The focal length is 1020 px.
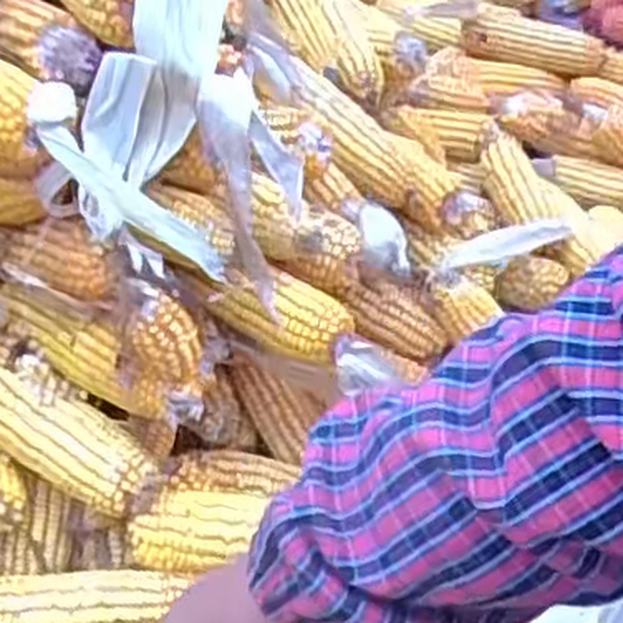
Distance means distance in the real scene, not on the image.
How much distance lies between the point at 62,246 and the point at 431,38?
1.828 feet

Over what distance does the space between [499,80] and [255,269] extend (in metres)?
0.494

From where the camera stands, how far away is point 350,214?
754mm

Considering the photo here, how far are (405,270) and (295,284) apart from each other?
149 mm

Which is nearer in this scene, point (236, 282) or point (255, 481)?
point (236, 282)

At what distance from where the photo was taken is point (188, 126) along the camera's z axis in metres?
0.602

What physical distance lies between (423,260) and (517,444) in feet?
1.572

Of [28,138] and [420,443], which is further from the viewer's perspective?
[28,138]

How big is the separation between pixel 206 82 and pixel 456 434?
0.305 metres

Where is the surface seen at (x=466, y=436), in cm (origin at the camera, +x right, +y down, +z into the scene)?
(5.7, 4.6, 37.6)

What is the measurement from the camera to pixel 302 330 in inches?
25.71

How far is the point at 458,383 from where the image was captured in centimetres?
39.4

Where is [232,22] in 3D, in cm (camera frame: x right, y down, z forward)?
(-5.0, -18.2, 63.8)

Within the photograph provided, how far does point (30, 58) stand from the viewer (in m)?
0.598

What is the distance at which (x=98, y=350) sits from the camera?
63.6 centimetres

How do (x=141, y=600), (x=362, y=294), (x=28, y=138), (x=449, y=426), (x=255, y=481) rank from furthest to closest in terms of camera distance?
(x=362, y=294) → (x=255, y=481) → (x=141, y=600) → (x=28, y=138) → (x=449, y=426)

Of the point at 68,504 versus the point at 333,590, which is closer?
the point at 333,590

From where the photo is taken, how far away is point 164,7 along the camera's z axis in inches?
22.80

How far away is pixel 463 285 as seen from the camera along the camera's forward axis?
2.619 feet

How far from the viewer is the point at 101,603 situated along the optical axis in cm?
62.3

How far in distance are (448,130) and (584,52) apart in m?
0.192

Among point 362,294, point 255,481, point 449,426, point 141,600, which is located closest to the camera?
point 449,426

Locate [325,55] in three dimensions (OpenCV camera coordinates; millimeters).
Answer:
(11, -210, 837)
